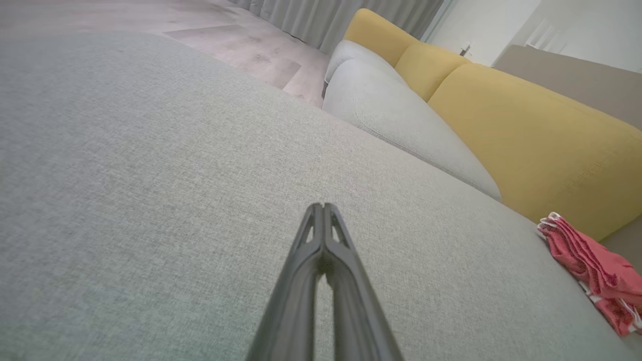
Which is farther out, pixel (x=393, y=247) or pixel (x=135, y=264)?
Answer:
Between pixel (x=393, y=247) and pixel (x=135, y=264), the more distant from the lens is pixel (x=393, y=247).
How far is pixel (x=164, y=162) from where the picture was taken (centimetres)?
Answer:
Pixel (x=164, y=162) appears at a camera distance of 18.1 centimeters.
Judging from the image, how far is pixel (x=145, y=185) from pixel (x=126, y=187) (centimetres)?
Answer:
A string stretched from pixel (x=145, y=185) to pixel (x=126, y=187) would measure 1.0 centimeters.
What is the direct line distance between pixel (x=164, y=162) and pixel (x=135, y=264) (centimetres)?
Answer:
Pixel (x=164, y=162) and pixel (x=135, y=264) are 8.2 centimeters apart.
Camera-wise, pixel (x=392, y=60) or pixel (x=145, y=185), which is closer?
Answer:
Out of pixel (x=392, y=60) and pixel (x=145, y=185), closest to the camera is pixel (x=145, y=185).
Would you say pixel (x=333, y=25) lies more than 400 centimeters from where the camera is?
Answer:
nope
